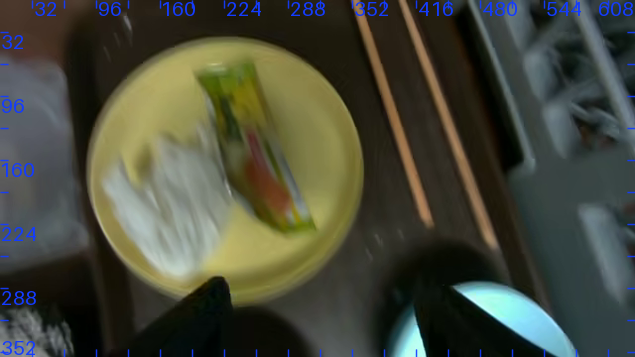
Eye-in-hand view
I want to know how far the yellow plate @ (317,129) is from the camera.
24.7 cm.
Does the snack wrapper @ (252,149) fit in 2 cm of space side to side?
No.
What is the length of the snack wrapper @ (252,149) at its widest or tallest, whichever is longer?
13.2 cm.
